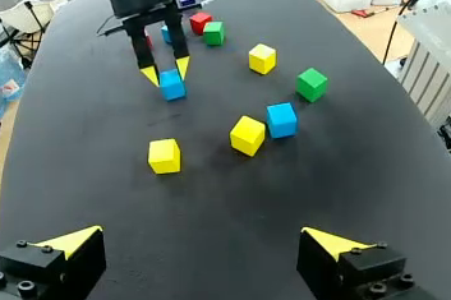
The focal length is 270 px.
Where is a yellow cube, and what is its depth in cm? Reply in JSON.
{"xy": [248, 130], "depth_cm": 30.6}
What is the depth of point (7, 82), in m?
1.689
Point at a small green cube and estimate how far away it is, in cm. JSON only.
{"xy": [311, 86], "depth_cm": 33.0}
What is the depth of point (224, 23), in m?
0.496
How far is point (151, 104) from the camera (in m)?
0.402
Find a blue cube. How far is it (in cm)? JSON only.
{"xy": [282, 121], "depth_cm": 30.5}
